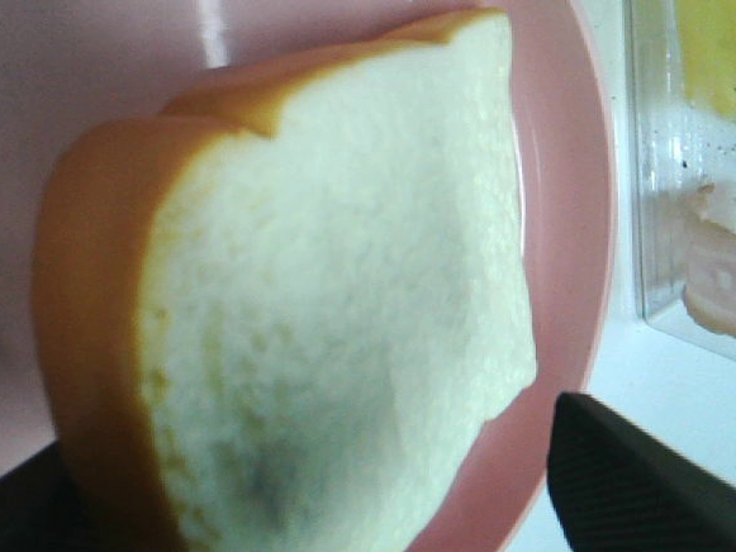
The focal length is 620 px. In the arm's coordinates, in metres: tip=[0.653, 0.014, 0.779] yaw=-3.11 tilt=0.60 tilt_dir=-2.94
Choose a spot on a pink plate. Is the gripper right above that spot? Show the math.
Pink plate: pixel (39, 70)
Spot straight below the gripper: (247, 364)
Error right in the image ≈ -0.040 m
Error up in the image ≈ 0.067 m
Image right, in the arm's axes = (cos(yaw), sin(yaw)) = (cos(-3.11), sin(-3.11)) = (-1.000, -0.032)
Image up, in the arm's axes = (-sin(yaw), cos(yaw)) = (0.032, -1.000)
Move = error right × image right + error up × image up = -0.040 × (-1.000, -0.032) + 0.067 × (0.032, -1.000) = (0.042, -0.066) m
Goal = tip + move = (0.653, 0.014) + (0.042, -0.066) = (0.695, -0.052) m
Length of the move = √(0.042² + (-0.066)²) = 0.078 m
Lined up (within 0.02 m)? 0.078 ≥ 0.02, so no
